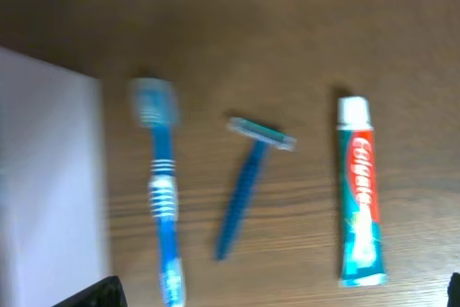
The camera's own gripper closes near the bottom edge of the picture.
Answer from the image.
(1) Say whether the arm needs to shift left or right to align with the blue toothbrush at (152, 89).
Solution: With respect to the fingers, the blue toothbrush at (152, 89) is located on the left.
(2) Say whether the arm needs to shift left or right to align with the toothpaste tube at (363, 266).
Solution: With respect to the fingers, the toothpaste tube is located on the right.
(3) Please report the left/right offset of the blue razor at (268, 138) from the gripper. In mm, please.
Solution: To be in line with the blue razor at (268, 138), the fingertips should slide 9 mm left.
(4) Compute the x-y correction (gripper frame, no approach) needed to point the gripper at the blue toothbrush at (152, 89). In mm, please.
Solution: To center the blue toothbrush at (152, 89) on the tool axis, the gripper moves 101 mm left and 29 mm up.
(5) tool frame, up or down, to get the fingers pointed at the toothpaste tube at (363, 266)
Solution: For pointing at the toothpaste tube at (363, 266), the required vertical shift in the gripper's frame is down.
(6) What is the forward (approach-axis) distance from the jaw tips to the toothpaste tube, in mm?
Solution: The forward distance from the fingertips along the tool axis to the toothpaste tube is 129 mm.
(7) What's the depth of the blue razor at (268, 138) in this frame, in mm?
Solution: The blue razor at (268, 138) lies at roughly 255 mm from the camera.
